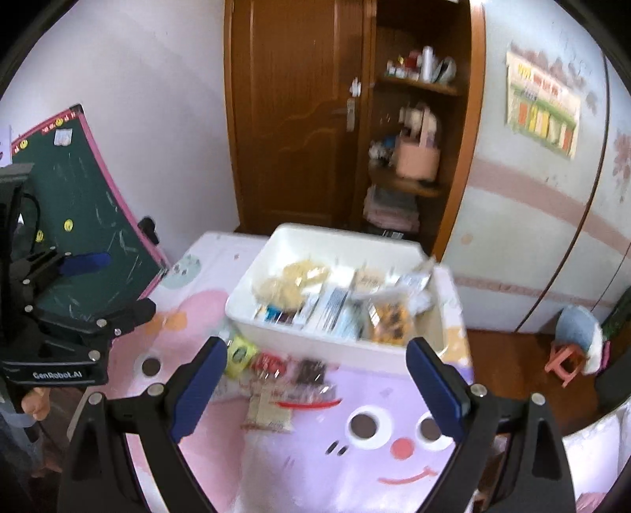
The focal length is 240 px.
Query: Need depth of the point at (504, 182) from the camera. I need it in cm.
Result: Around 64.5 centimetres.
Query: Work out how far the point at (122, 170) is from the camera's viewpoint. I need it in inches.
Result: It's roughly 26.1 inches from the lens.
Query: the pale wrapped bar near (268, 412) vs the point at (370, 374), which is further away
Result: Farther: the point at (370, 374)
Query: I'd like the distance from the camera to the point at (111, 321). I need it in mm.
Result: I'd say 105 millimetres.
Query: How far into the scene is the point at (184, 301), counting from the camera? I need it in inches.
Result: I'd estimate 17.4 inches.
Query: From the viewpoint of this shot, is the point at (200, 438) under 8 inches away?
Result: no
